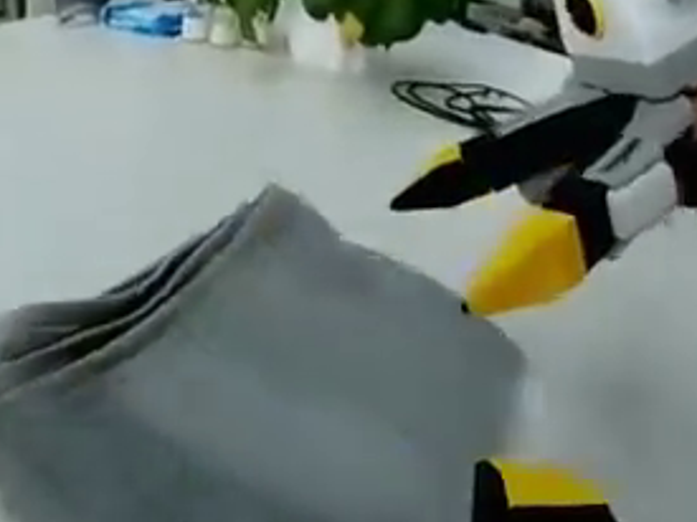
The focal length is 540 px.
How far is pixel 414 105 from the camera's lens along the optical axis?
2.190 feet

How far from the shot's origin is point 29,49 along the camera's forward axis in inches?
25.13

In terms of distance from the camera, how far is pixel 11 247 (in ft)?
0.88

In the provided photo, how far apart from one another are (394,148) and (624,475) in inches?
14.78

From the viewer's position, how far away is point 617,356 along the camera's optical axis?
31.3 cm

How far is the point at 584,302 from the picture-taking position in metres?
0.35

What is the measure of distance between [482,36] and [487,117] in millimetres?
991

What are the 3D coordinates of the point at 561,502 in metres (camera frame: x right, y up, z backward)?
(0.045, -0.047, -0.093)

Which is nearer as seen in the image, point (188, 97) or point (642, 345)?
point (642, 345)

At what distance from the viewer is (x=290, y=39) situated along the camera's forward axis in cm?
76.9

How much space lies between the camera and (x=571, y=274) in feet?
0.57

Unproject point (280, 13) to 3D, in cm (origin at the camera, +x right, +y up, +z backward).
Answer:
(-8.9, 37.1, -74.8)

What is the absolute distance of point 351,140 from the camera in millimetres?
511

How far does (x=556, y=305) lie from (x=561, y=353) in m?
0.05

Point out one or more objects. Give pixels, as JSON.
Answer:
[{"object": "grey towel", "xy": [244, 432]}, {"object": "cable coil", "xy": [472, 105]}]

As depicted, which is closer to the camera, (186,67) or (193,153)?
(193,153)

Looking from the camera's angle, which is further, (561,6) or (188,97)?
(188,97)

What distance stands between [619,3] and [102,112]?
0.45 meters
